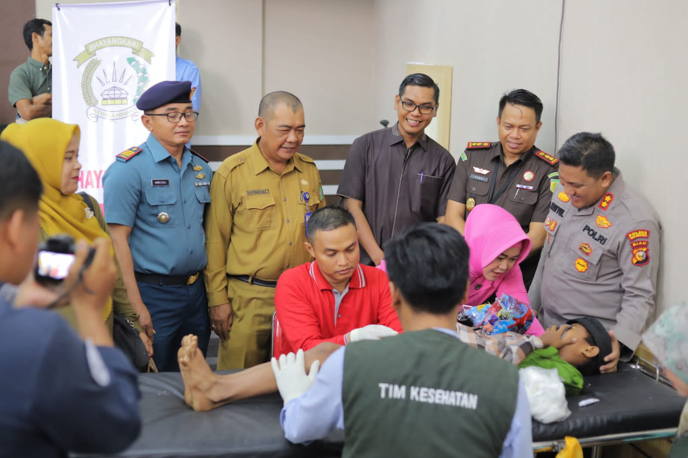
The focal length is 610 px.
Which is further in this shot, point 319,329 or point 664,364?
point 319,329

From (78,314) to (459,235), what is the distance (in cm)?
90

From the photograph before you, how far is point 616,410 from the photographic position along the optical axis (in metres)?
2.12

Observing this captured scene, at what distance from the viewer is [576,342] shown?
2.38m

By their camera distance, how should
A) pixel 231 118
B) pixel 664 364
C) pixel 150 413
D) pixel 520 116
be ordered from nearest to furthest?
1. pixel 664 364
2. pixel 150 413
3. pixel 520 116
4. pixel 231 118

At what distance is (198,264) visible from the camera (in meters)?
2.86

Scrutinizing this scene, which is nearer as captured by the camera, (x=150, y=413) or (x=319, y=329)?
(x=150, y=413)

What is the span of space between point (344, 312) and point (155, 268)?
0.90 meters

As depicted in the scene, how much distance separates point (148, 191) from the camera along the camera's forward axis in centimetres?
274

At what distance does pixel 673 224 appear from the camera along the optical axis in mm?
2498

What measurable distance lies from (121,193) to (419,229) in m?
1.65

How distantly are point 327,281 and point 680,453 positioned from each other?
1379mm

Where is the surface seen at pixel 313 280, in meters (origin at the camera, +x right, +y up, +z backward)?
(-0.13, -0.22, -2.55)

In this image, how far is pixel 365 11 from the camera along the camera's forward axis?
6.28 metres

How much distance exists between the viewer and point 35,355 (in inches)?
34.7

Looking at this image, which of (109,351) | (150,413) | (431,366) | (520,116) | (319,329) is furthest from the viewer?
(520,116)

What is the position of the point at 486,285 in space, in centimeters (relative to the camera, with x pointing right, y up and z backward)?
(63, -25, -267)

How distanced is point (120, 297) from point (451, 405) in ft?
5.35

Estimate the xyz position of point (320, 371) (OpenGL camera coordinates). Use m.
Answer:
(-0.06, -0.34, -1.46)

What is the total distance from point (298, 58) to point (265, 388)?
450 cm

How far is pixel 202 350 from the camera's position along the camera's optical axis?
310cm

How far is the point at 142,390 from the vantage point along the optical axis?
7.43 feet
